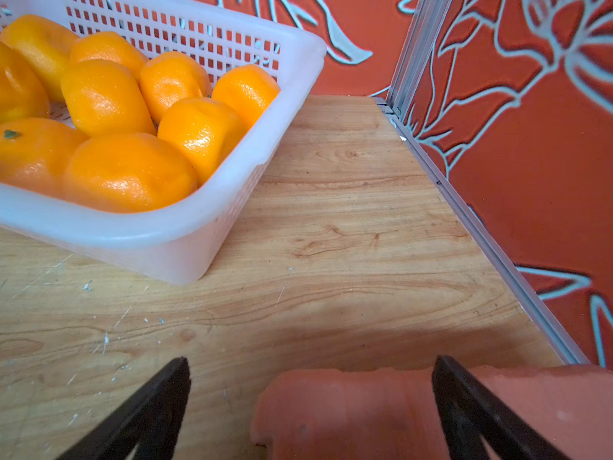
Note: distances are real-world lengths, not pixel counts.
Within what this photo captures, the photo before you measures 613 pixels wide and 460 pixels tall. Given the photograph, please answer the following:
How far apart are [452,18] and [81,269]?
512mm

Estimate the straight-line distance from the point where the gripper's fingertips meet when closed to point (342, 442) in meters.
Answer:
0.030

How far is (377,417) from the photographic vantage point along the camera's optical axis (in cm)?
10.7

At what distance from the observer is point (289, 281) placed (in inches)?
7.97

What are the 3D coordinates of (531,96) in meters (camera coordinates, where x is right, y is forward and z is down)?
(0.244, 0.270, -0.135)

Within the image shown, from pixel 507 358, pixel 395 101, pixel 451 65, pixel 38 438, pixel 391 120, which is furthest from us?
pixel 395 101

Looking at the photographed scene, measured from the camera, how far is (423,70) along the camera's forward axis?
0.424m

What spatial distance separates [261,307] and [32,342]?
5.25 inches

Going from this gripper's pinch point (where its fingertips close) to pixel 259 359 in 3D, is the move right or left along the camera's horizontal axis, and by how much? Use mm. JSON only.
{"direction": "left", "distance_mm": 33}

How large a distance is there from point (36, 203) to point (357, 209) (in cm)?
22.5

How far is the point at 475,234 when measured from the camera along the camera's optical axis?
0.320 metres

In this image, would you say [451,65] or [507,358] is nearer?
[507,358]

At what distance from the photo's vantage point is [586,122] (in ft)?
0.747

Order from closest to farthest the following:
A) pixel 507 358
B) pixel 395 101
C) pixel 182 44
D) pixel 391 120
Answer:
pixel 507 358 → pixel 182 44 → pixel 391 120 → pixel 395 101

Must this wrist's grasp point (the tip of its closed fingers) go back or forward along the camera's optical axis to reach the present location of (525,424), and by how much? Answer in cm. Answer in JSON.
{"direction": "back", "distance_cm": 3.3}

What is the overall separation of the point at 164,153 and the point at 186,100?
0.059 m

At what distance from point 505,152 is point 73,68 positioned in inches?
17.30

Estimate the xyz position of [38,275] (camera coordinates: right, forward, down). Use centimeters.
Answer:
(-18.5, 18.2, 2.9)

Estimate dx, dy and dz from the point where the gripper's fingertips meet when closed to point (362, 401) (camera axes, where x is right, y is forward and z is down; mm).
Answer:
(21, 13, 19)

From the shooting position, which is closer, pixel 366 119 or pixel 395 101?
pixel 366 119

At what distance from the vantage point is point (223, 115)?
20.4cm

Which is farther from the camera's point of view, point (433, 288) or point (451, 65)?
point (451, 65)

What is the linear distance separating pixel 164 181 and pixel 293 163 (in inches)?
6.28

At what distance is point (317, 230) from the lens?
0.238m

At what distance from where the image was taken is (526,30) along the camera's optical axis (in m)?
0.268

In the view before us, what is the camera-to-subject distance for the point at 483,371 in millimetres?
124

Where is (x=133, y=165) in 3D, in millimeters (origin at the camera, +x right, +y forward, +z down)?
(-101, 153, -36)
